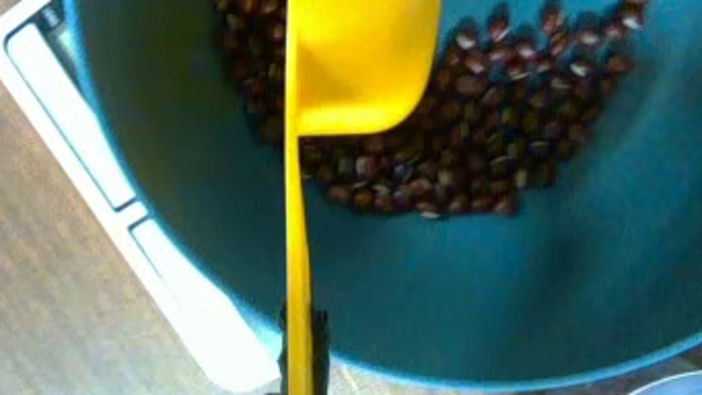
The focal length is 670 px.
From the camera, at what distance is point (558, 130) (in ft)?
0.634

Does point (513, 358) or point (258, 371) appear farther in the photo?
point (258, 371)

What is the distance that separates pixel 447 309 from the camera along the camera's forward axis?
0.585 ft

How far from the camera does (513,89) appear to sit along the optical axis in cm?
19.1

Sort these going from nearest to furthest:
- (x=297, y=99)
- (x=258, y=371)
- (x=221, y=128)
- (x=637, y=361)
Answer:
(x=297, y=99) < (x=637, y=361) < (x=221, y=128) < (x=258, y=371)

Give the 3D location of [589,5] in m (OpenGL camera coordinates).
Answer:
(0.066, 0.053, -0.187)

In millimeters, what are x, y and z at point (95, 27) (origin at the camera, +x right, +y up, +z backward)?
(-54, 36, -137)

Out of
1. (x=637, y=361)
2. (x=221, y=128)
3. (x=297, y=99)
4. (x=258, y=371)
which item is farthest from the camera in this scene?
(x=258, y=371)

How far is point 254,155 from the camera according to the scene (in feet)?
0.611

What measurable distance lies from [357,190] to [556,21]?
0.072 meters

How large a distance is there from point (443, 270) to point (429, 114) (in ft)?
0.146

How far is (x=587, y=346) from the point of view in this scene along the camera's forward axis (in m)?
0.160

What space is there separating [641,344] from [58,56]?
0.615ft

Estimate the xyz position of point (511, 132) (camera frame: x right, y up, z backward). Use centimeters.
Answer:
(4.6, 1.9, -19.3)

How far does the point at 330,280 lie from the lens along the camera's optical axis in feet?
0.574

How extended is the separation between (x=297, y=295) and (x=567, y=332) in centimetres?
9.6

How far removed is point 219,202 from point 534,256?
0.090m

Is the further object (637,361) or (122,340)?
(122,340)

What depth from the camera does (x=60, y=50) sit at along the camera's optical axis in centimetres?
21.0

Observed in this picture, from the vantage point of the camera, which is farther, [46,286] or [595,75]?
[46,286]

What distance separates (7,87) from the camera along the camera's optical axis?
22.9 centimetres

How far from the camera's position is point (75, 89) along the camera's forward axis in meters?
0.214

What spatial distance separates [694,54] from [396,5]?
103mm
